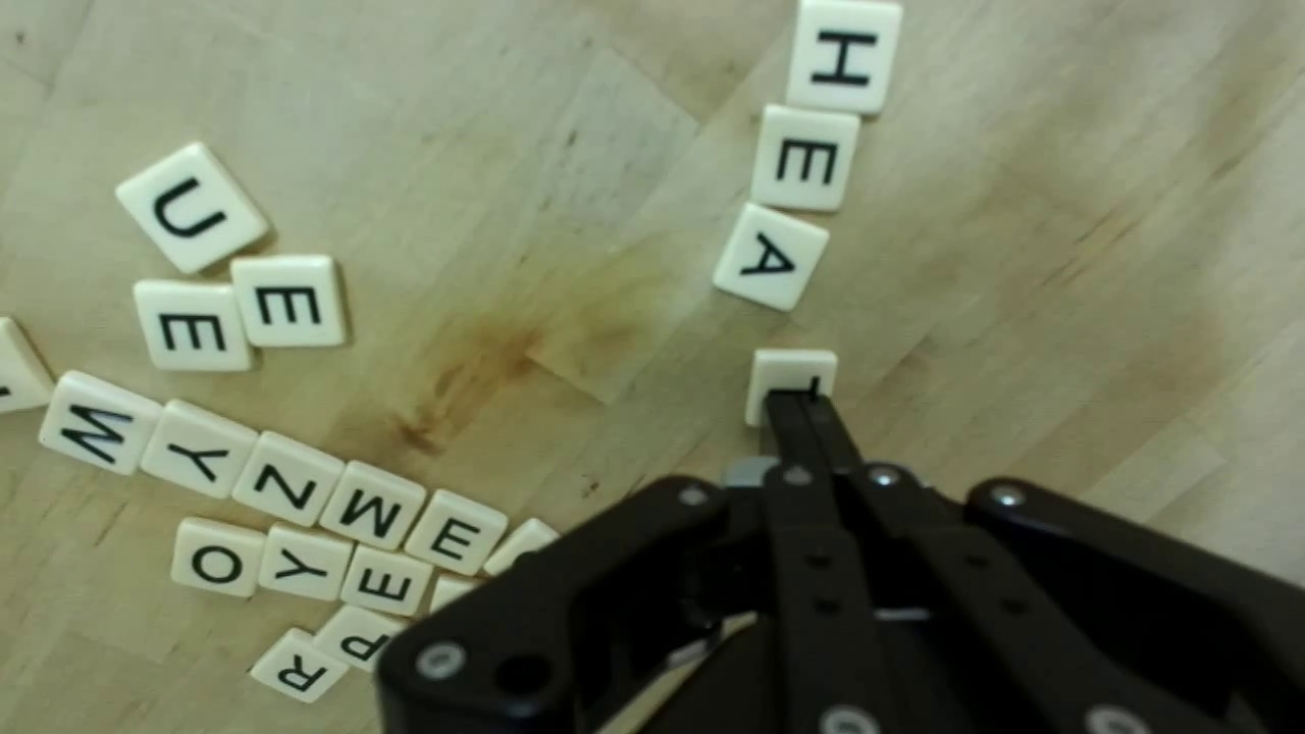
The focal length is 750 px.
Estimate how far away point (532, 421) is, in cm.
17.1
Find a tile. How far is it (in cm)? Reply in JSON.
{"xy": [808, 139], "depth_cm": 14.5}
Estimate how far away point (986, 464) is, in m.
0.190
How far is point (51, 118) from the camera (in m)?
0.131
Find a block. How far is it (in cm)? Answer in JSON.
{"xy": [184, 200], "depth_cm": 13.6}
